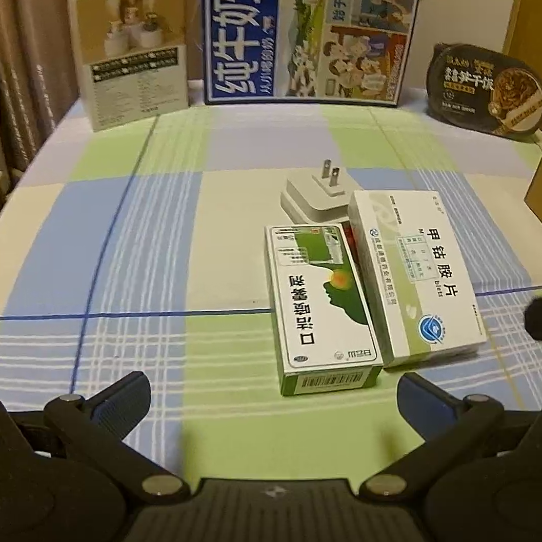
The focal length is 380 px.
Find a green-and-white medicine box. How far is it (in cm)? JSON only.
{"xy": [328, 350], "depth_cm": 20.2}
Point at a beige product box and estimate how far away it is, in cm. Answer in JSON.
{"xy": [126, 22], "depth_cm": 33.5}
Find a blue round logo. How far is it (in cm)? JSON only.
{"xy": [431, 327], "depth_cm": 21.9}
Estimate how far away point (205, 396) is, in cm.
21.2
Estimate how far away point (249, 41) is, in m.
0.406
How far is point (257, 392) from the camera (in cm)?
21.6
